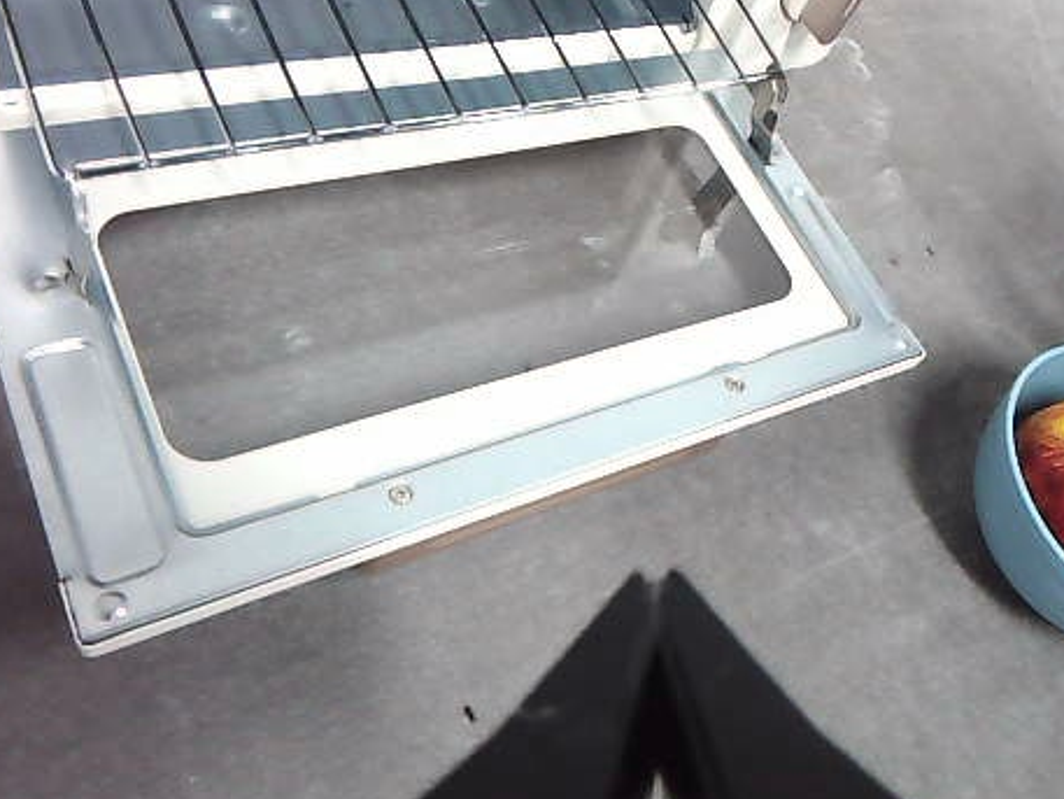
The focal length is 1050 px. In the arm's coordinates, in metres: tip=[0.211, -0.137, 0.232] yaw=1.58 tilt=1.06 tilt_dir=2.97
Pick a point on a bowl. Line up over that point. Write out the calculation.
Bowl: at (1004, 485)
Going straight down, the gripper lands: below the image
Error right in the image ≈ 0.185 m
Error up in the image ≈ 0.148 m
Image right, in the arm's axes = (cos(yaw), sin(yaw)) = (cos(1.58), sin(1.58)) = (-0.009, 1.000)
Image up, in the arm's axes = (-sin(yaw), cos(yaw)) = (-1.000, -0.009)
Move = error right × image right + error up × image up = 0.185 × (-0.009, 1.000) + 0.148 × (-1.000, -0.009) = (-0.150, 0.184) m
Target = tip + move = (0.211, -0.137) + (-0.150, 0.184) = (0.061, 0.047) m
Length of the move = √((-0.150)² + 0.184²) = 0.237 m
Lined up already (within 0.02 m)? 0.237 ≥ 0.02, so no
